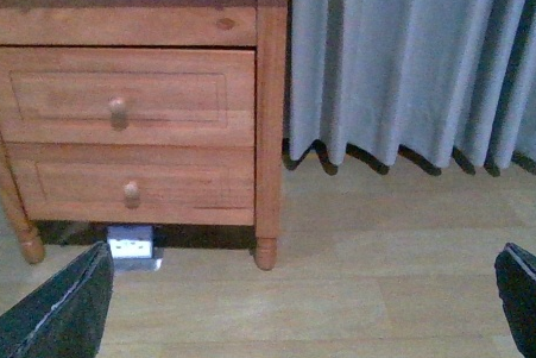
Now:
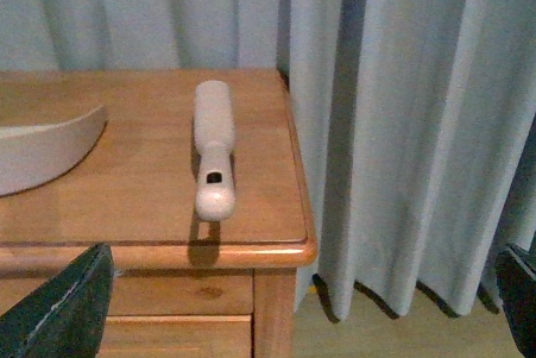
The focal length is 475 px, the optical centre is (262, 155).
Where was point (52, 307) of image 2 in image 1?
on the gripper
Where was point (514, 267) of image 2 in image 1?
on the gripper
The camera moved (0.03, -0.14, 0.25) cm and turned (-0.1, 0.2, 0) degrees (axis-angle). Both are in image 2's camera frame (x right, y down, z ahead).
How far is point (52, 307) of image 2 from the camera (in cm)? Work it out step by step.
In image 1: it moves with the camera, so can't triangulate
Estimated depth ≈ 7.8 cm
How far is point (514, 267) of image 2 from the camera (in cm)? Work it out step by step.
In image 1: it moves with the camera, so can't triangulate
Estimated depth ≈ 9.5 cm
